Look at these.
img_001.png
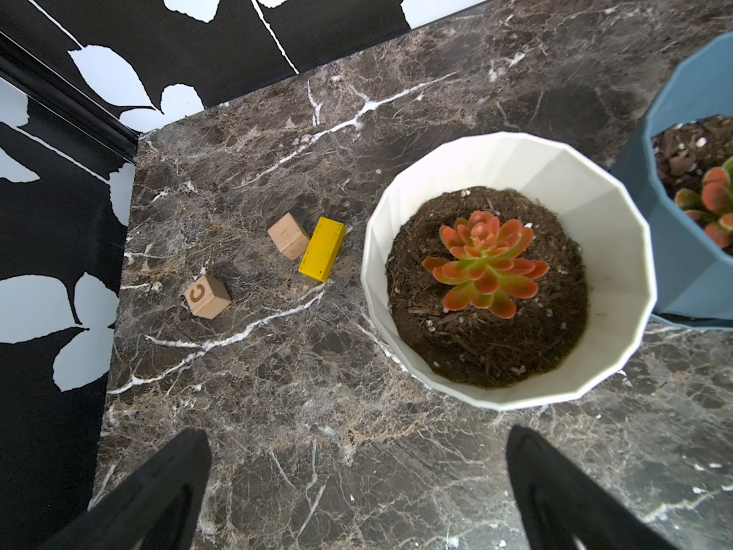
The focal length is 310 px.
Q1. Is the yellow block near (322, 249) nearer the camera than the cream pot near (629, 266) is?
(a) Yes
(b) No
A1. b

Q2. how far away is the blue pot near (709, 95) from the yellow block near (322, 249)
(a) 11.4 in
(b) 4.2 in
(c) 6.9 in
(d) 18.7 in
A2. a

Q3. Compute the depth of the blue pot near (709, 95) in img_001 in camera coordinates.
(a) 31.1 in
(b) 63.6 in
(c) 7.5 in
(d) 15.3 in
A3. c

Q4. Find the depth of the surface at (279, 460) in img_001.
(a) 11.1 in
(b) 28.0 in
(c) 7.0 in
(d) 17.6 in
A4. a

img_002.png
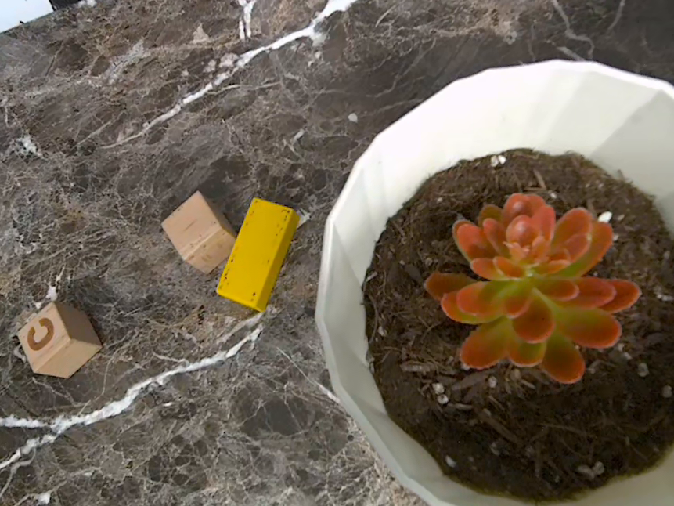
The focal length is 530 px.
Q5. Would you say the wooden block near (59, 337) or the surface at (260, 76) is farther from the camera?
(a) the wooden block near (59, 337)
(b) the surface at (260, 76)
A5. b

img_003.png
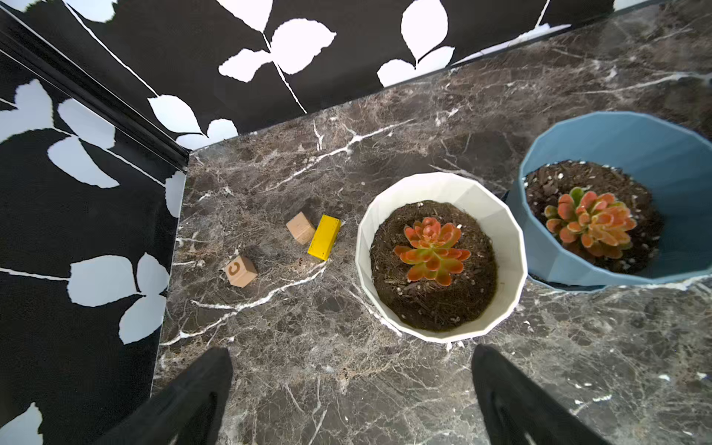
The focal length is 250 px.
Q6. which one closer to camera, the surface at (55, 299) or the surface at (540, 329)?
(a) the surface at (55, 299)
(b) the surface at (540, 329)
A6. b

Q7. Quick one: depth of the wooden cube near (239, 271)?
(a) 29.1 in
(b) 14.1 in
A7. b

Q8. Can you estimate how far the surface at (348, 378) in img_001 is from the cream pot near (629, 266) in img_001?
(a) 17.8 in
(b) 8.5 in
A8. b

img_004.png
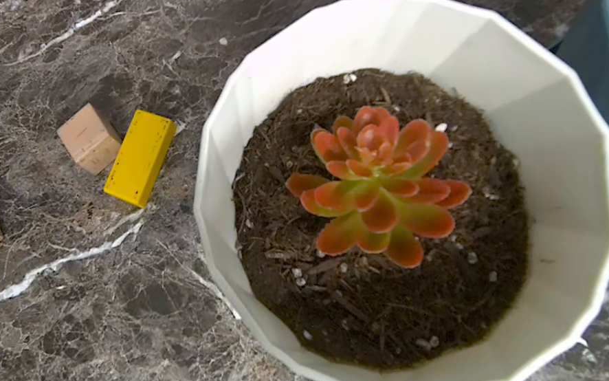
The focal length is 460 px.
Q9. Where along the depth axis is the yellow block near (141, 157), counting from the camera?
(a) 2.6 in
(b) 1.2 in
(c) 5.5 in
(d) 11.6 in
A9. d

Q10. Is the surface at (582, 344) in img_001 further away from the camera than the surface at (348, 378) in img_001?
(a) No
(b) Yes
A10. a

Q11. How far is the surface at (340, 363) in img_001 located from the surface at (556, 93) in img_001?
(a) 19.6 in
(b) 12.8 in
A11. b

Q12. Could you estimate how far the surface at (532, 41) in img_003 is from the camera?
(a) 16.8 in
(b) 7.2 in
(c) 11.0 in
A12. a

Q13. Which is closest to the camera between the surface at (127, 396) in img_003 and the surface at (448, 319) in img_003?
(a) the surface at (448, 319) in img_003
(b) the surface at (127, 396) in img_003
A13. a

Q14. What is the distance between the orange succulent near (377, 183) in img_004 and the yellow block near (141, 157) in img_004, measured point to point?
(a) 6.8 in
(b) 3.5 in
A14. a

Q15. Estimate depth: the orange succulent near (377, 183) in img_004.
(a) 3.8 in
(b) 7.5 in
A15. b

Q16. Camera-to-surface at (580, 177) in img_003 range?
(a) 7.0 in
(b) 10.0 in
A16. b

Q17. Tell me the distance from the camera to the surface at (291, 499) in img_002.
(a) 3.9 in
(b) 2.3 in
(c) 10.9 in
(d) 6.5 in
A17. c

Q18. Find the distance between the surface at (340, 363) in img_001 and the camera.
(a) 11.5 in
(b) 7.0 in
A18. a

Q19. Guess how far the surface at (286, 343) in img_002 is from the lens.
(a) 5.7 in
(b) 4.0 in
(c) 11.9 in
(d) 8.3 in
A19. c

